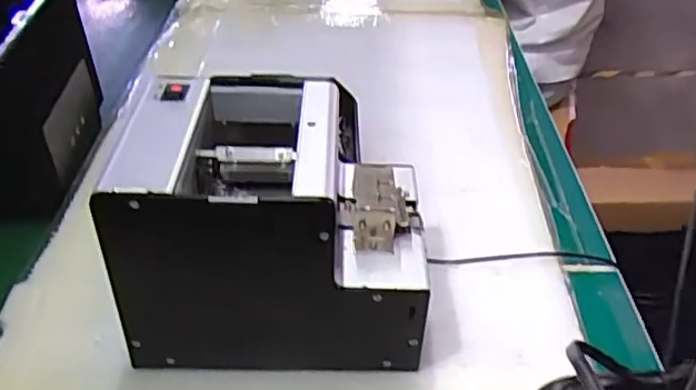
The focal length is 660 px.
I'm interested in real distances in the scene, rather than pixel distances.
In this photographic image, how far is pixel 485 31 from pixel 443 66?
0.315ft

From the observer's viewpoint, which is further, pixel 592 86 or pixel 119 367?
pixel 592 86

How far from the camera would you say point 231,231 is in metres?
0.347

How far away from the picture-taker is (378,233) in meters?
0.405

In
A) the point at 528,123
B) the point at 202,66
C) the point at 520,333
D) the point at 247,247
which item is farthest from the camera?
the point at 202,66

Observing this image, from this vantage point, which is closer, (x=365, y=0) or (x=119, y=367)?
(x=119, y=367)

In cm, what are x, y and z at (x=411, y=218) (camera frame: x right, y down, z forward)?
(4.2, 1.5, 43.5)

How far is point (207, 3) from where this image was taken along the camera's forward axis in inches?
34.38

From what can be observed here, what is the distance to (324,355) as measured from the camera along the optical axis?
414 millimetres

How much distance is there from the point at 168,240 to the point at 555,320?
0.272 meters

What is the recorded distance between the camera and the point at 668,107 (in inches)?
88.19

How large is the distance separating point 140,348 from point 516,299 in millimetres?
258

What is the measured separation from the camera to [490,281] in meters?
0.482

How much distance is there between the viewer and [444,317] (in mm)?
452

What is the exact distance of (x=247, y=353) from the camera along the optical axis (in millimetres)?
413

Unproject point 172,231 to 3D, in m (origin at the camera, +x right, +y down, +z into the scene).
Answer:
(-0.092, 0.019, 0.348)

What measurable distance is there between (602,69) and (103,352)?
2.170 metres

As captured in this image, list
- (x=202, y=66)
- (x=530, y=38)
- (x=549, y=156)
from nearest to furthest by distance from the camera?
(x=549, y=156) → (x=202, y=66) → (x=530, y=38)

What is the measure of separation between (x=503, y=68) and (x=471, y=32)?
0.093 m

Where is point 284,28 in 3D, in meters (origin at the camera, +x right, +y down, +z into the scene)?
(-0.081, -0.211, 0.834)

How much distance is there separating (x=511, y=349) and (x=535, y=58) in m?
0.852

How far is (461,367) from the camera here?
0.421 m

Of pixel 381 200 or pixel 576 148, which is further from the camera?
pixel 576 148
